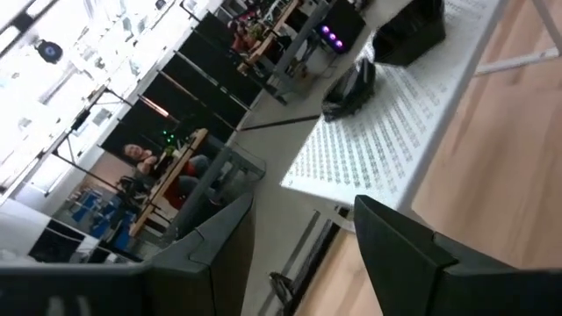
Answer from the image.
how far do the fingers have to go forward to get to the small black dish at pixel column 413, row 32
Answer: about 27.4 cm
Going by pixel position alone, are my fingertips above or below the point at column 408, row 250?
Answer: above
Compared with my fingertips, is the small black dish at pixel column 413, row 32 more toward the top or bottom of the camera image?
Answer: top
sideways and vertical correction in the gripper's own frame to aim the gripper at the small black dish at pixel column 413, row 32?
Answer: right 14.5 cm, up 8.5 cm
